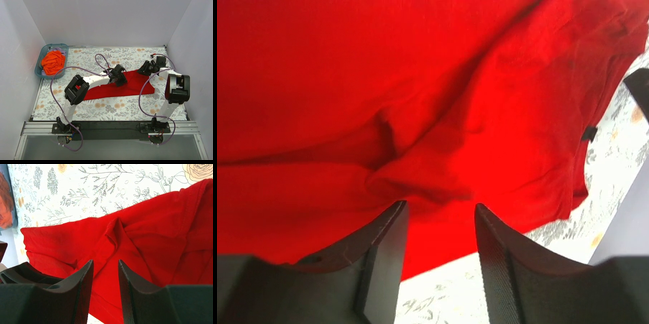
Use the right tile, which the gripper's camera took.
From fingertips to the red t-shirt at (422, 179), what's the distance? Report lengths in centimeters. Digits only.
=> 2.1
